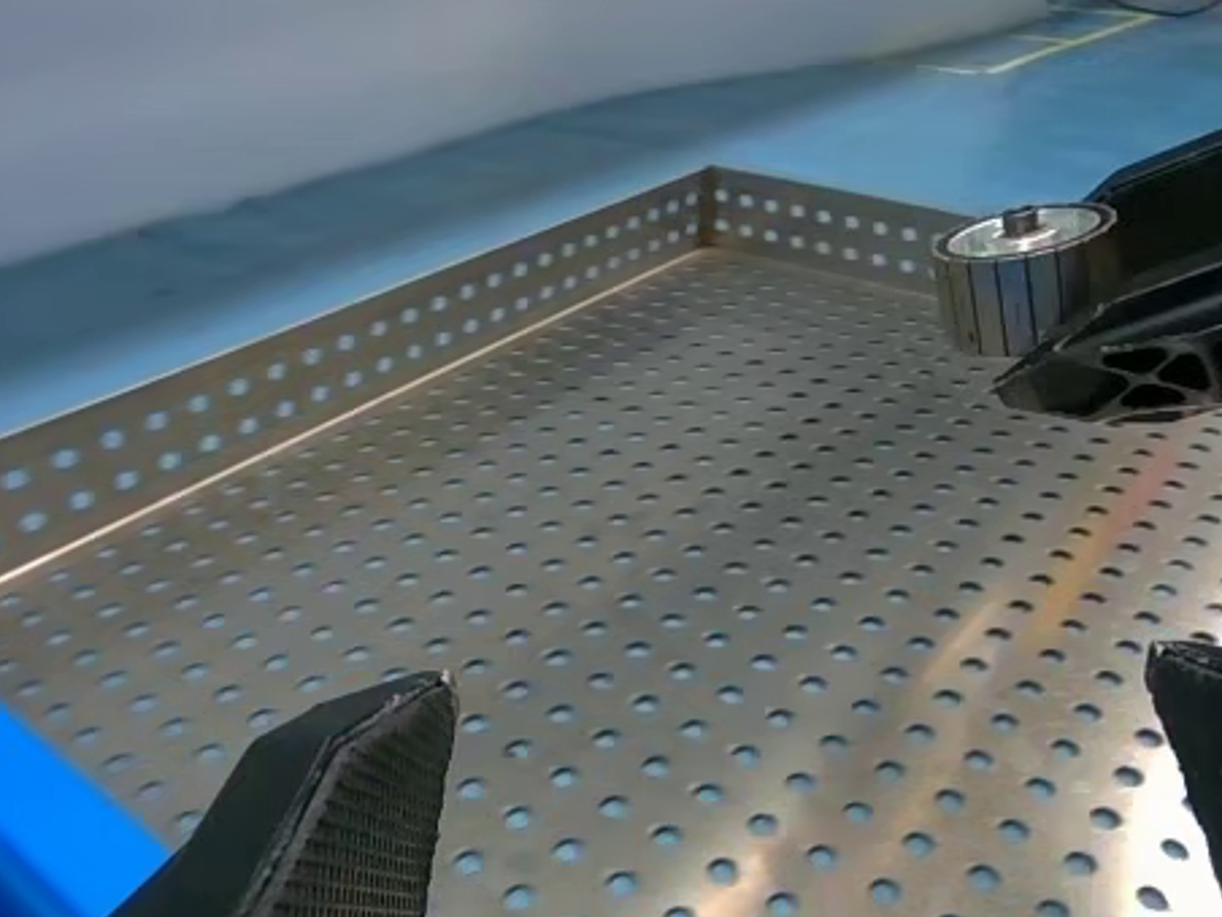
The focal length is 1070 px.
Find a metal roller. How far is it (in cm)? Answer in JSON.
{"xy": [1020, 271], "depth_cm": 18.9}
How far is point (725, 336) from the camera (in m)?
0.434
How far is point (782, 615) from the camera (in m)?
0.285
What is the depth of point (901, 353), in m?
0.422
